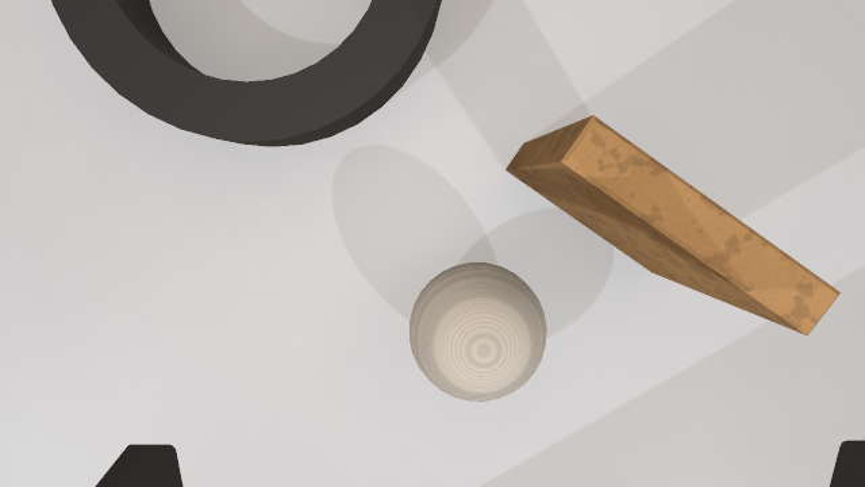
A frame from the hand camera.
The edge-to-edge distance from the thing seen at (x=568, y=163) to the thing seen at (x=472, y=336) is 25 millimeters.
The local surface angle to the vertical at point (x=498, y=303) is 52°.
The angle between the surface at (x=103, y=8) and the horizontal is 0°.
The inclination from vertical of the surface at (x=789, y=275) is 90°.
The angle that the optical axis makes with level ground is 84°.
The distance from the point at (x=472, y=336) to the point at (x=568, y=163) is 58 millimeters.
